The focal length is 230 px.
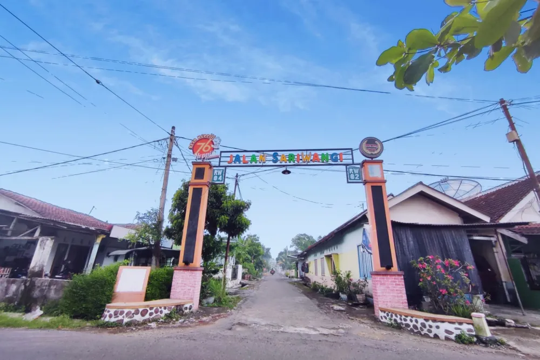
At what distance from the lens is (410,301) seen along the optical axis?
7.78 metres

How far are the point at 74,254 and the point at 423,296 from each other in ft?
55.1

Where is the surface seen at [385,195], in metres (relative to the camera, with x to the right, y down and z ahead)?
(4.11, 0.55, 8.27)

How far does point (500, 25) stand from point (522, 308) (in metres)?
11.3

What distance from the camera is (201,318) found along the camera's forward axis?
706cm

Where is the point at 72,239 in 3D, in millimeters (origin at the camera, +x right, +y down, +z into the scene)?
(-10783, 3260, 12727)

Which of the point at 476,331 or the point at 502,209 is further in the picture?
the point at 502,209

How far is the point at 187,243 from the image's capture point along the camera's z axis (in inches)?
326

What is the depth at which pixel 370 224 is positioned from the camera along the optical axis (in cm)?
805

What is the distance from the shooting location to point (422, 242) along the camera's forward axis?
27.1 feet

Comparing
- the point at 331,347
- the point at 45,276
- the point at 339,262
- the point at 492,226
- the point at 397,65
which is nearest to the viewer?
the point at 397,65

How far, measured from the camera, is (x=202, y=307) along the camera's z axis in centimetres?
835

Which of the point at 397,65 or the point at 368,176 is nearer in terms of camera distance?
the point at 397,65

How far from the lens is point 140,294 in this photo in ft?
23.1

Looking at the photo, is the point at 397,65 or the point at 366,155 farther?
the point at 366,155

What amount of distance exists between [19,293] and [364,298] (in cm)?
1195

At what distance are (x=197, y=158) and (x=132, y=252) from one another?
8068 mm

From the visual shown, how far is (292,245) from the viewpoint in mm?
75438

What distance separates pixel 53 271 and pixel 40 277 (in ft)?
15.9

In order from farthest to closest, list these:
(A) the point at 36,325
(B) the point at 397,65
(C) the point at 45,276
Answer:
(C) the point at 45,276
(A) the point at 36,325
(B) the point at 397,65

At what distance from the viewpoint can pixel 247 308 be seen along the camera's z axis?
8969mm

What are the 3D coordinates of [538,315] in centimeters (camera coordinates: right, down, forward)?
(853, 431, 741)

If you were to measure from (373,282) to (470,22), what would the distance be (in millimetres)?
7774
